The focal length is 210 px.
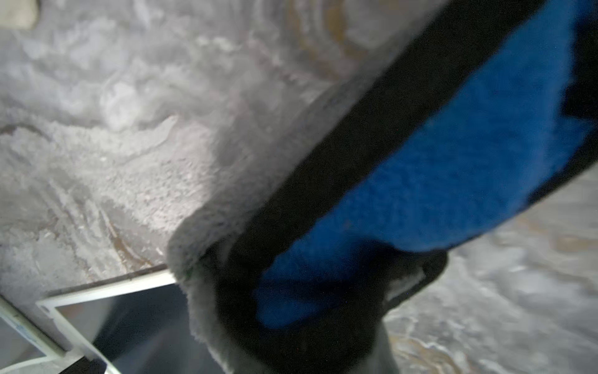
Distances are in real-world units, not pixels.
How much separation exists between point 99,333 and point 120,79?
200mm

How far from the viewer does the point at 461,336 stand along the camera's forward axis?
97mm

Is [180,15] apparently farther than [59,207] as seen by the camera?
No

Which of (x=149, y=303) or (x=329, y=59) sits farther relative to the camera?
(x=149, y=303)

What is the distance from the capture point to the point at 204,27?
6.7cm

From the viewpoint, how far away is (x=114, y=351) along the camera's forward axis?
178mm

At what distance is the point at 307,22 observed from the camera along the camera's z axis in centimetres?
6.1

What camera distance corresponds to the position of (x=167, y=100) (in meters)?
0.080

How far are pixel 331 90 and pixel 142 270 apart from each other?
0.466 feet

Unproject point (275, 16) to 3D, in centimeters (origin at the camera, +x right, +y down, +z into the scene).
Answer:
(-0.5, -4.6, 6.2)

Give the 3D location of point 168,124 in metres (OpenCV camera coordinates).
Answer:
(-0.050, -0.023, 0.084)

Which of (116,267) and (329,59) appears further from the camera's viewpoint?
(116,267)

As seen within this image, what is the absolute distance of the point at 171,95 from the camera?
7.9 cm

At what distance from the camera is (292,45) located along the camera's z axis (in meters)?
0.064

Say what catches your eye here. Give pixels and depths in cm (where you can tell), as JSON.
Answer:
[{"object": "tablet", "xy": [129, 317], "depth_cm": 15.1}, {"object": "black-and-blue cloth", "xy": [420, 178]}]

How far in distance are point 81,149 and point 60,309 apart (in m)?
0.157

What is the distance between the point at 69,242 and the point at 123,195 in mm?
69

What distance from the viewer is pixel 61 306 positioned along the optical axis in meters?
0.167
